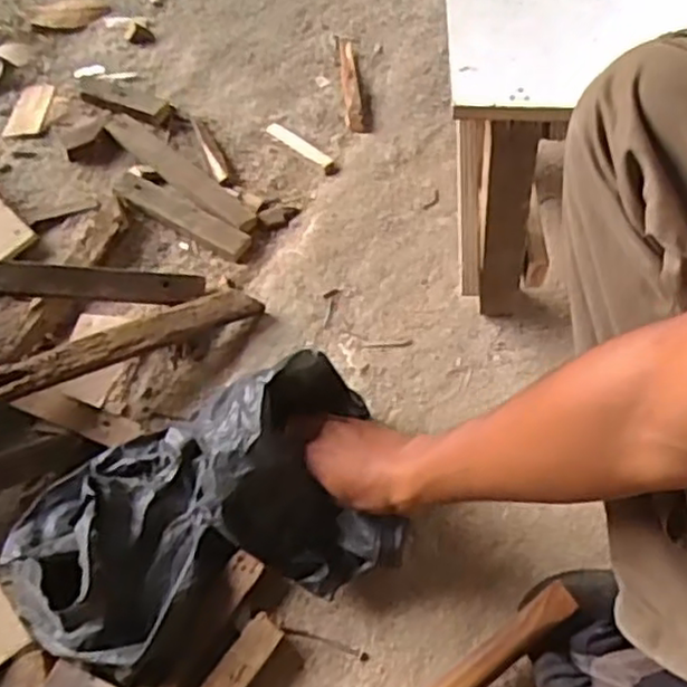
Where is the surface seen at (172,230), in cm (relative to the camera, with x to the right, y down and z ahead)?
(-19.0, -12.7, 87.9)

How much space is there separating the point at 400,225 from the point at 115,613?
1.561 feet

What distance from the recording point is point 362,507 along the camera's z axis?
1.992ft

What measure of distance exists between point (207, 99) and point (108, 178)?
165mm

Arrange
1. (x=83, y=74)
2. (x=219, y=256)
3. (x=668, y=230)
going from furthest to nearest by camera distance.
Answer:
1. (x=83, y=74)
2. (x=219, y=256)
3. (x=668, y=230)

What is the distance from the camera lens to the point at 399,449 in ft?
1.98

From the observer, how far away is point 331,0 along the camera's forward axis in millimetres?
1068

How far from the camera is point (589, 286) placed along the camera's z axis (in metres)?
0.46

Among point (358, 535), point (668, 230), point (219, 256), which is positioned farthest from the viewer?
point (219, 256)

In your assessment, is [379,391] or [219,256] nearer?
[379,391]

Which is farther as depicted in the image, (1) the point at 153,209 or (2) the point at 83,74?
(2) the point at 83,74

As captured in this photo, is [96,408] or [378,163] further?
[378,163]

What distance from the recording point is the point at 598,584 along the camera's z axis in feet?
2.09

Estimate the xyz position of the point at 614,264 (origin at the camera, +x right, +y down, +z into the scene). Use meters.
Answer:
(0.155, -0.045, 0.430)

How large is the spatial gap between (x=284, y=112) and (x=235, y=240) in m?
0.22

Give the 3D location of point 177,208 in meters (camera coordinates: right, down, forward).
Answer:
(-0.186, -0.154, 0.884)

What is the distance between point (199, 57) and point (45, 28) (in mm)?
224

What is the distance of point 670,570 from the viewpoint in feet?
1.59

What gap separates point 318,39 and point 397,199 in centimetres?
30.6

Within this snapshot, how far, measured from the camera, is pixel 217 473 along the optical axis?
61.6 cm

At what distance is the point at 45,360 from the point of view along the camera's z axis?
0.73m

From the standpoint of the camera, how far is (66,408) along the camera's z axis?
760mm

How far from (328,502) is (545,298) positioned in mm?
338
